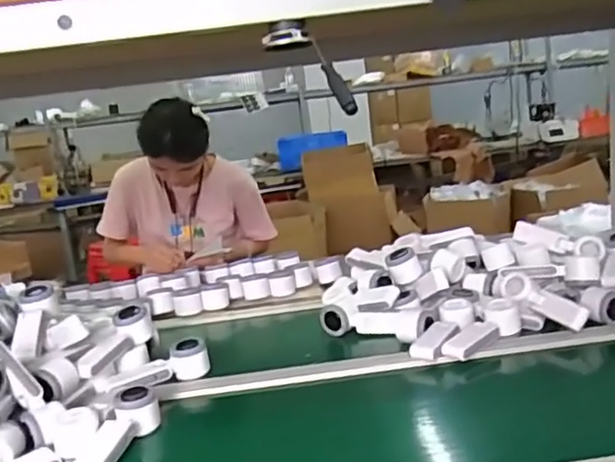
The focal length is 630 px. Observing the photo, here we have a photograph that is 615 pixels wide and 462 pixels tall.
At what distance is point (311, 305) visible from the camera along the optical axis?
1.444 metres

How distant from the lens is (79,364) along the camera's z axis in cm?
97.6

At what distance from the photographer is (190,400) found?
0.997 metres

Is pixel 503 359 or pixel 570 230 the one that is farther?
pixel 570 230

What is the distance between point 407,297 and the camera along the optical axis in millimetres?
1177

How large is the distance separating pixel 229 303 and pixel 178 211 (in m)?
0.504

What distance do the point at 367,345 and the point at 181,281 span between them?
589 mm

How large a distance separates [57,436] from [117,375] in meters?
0.196

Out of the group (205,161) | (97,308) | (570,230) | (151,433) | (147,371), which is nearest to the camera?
(151,433)

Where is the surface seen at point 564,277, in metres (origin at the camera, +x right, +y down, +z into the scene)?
(0.460, 0.083, 1.123)

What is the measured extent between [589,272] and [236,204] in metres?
1.058

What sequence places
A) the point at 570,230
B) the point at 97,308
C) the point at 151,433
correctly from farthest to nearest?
the point at 570,230 → the point at 97,308 → the point at 151,433

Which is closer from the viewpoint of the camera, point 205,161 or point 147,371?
point 147,371

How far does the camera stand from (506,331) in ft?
3.451

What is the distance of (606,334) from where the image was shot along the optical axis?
103.5cm

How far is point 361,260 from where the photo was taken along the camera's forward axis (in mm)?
1314

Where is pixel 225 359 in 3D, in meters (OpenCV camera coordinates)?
(-0.187, 0.292, 1.427)

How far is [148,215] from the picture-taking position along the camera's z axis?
5.960 ft

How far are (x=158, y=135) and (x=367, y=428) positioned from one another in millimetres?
1041

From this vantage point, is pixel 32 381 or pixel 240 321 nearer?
pixel 32 381

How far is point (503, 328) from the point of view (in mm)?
1055

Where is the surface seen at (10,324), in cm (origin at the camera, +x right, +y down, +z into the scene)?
(-49.0, 15.4, 103.6)

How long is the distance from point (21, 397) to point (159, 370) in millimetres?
216
